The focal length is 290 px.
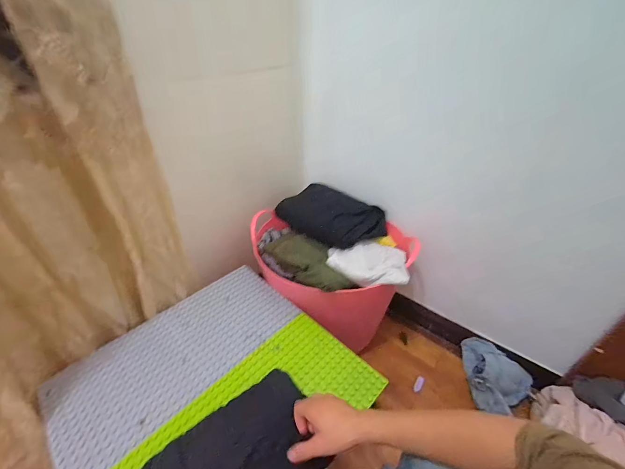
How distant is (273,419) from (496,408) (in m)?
0.674

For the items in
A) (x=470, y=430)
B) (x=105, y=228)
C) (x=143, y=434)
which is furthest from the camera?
(x=105, y=228)

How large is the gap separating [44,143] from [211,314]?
1.522 feet

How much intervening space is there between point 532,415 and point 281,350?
0.672m

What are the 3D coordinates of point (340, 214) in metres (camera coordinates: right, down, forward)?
(0.088, -0.062, 0.889)

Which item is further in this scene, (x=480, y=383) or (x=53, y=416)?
(x=480, y=383)

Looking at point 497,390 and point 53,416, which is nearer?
point 53,416

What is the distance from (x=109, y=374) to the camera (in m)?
0.589

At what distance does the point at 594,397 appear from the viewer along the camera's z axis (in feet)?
2.119

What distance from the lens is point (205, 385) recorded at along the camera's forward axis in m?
0.578

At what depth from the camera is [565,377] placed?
81.7 centimetres

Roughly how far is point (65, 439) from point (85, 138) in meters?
0.515

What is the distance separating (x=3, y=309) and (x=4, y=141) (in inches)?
12.11

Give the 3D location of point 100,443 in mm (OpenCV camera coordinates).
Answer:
(-368, 362, 499)

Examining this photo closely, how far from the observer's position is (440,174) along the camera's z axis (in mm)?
806

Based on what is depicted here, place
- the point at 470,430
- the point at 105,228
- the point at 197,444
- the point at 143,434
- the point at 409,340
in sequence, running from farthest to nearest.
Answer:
the point at 409,340, the point at 105,228, the point at 143,434, the point at 197,444, the point at 470,430

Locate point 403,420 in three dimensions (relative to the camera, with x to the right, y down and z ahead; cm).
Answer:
(12.1, 24.7, 38.2)

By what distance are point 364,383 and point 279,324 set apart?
0.232 metres

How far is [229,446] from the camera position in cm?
46.0

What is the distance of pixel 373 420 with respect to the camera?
1.322ft

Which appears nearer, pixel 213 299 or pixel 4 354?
pixel 4 354

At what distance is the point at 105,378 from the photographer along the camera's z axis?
584mm

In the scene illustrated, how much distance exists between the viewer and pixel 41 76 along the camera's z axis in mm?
398
